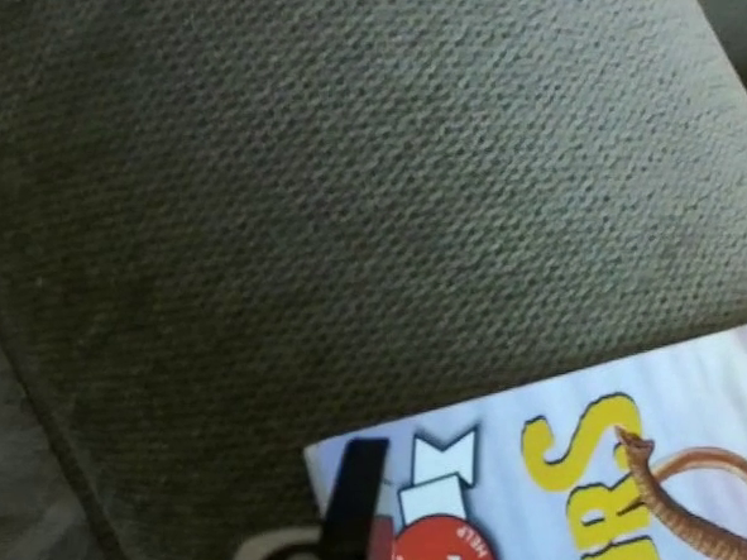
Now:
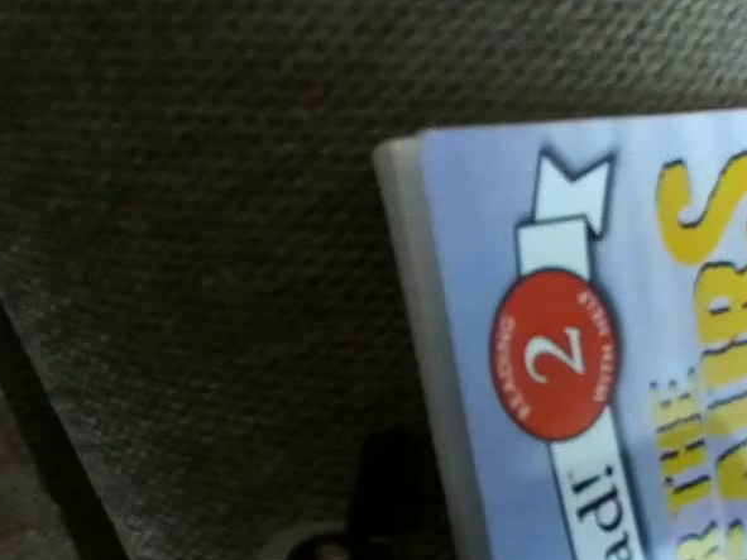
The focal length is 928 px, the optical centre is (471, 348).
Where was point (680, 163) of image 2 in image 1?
[540, 418]
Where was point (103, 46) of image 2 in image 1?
[153, 397]
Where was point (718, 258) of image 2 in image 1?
[587, 482]
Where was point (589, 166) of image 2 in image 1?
[457, 437]
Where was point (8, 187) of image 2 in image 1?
[114, 487]
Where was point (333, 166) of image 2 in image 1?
[297, 456]
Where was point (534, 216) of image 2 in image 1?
[413, 481]
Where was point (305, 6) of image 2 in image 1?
[267, 357]
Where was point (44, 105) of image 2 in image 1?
[126, 435]
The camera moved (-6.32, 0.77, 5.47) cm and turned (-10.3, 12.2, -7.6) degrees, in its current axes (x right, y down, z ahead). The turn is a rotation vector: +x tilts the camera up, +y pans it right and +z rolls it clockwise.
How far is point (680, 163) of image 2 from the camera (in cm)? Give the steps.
In image 1: (540, 418)
Lens distortion: small
Corrected for the turn = (540, 418) rotated by (10.3, -12.2, 7.6) degrees = (343, 246)
Shift in x = 343 - 680 = -337 px
Pixels from centre = 343 - 471 = -128 px
Depth = (focal length × move right - pixels from centre × move ahead) / shift = (928 × (-6.32) - (-128) × 5.47) / (-337) = (-5864.96 - (-700.16)) / (-337) = -5164.8 / (-337) = 15.3 cm
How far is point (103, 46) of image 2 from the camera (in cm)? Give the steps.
In image 1: (153, 397)
Lens distortion: small
Corrected for the turn = (153, 397) rotated by (10.3, -12.2, 7.6) degrees = (-87, 164)
Shift in x = -87 - 103 = -190 px
Pixels from centre = -87 - 471 = -558 px
Depth = (focal length × move right - pixels from centre × move ahead) / shift = (928 × (-6.32) - (-558) × 5.47) / (-190) = (-5864.96 - (-3052.26)) / (-190) = -2812.7 / (-190) = 14.8 cm
